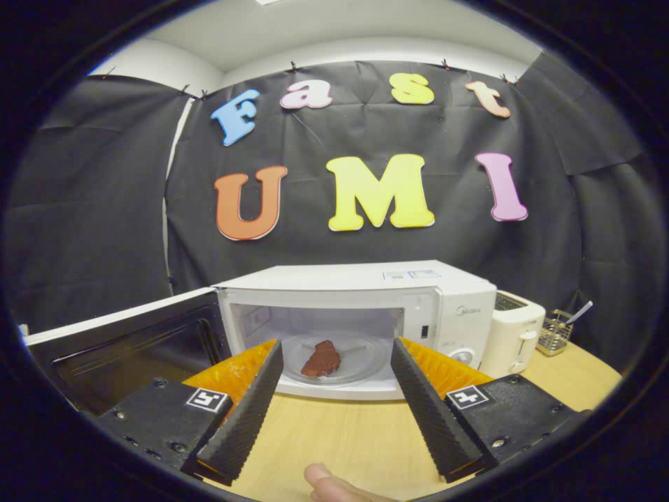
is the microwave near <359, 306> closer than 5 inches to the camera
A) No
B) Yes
A
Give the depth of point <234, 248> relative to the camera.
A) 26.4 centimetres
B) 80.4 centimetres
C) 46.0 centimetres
B
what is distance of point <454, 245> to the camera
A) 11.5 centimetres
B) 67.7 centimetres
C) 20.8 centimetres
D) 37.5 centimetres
B
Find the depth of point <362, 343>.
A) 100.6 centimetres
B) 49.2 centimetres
B
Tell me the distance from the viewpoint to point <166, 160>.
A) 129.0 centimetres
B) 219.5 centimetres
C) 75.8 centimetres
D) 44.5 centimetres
C
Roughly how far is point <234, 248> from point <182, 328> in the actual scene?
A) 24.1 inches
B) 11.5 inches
A
